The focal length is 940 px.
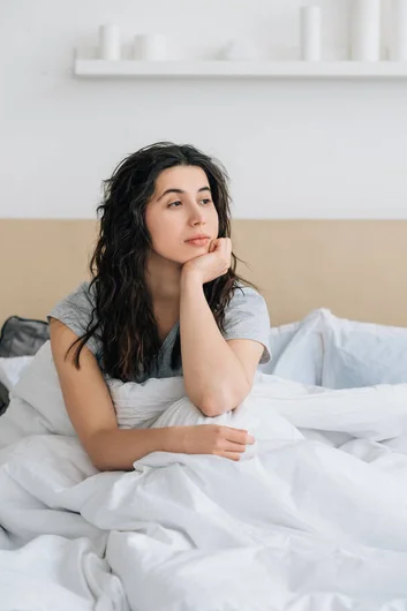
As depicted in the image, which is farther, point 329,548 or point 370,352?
point 370,352

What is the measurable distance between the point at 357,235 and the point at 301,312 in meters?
0.29

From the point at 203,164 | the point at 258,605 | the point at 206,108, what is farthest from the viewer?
the point at 206,108

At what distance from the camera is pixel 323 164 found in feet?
9.51

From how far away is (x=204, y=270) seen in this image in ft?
6.52

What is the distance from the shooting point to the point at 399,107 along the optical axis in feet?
9.51

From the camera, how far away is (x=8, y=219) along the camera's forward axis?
2.85 meters

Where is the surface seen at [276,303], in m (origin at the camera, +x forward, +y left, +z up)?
(2.83, -0.22, 0.01)

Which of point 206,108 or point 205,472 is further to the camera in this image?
point 206,108

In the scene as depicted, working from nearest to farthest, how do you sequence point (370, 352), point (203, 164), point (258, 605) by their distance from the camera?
point (258, 605) < point (203, 164) < point (370, 352)

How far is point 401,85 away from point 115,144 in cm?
90

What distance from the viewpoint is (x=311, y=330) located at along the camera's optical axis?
2527 mm

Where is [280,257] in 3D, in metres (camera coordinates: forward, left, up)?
(2.82, -0.23, 0.14)

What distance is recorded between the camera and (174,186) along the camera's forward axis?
2.00 metres

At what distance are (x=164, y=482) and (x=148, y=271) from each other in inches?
23.5

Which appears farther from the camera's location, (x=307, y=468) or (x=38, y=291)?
(x=38, y=291)

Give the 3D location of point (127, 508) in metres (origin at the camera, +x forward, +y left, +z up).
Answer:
(1.60, 0.13, -0.35)

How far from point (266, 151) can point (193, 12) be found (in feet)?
1.60

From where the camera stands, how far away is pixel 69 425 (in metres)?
2.05

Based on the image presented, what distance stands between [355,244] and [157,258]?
0.94 meters

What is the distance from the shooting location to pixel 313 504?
1.58 metres

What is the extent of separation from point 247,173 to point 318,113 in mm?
288

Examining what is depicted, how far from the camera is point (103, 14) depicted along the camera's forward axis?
2.89 meters
